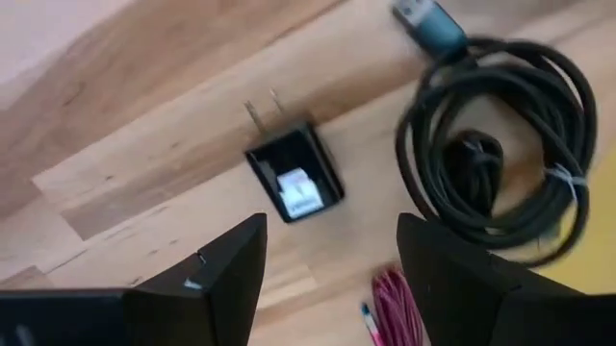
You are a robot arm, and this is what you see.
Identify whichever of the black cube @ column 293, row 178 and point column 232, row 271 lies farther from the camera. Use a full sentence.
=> From the camera's viewpoint, the farther of the black cube @ column 293, row 178 and point column 232, row 271 is the black cube @ column 293, row 178.
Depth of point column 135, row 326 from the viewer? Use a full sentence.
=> The distance from the camera to point column 135, row 326 is 3.7 centimeters.
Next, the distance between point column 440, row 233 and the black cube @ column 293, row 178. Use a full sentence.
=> The distance of point column 440, row 233 from the black cube @ column 293, row 178 is about 6.1 centimeters.
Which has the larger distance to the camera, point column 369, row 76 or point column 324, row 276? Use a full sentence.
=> Ranking point column 369, row 76 and point column 324, row 276 by depth, the farther comes out as point column 324, row 276.
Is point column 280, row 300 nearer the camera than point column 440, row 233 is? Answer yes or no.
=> no
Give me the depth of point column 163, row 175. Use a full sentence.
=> The distance from the camera to point column 163, row 175 is 16.8 centimeters.
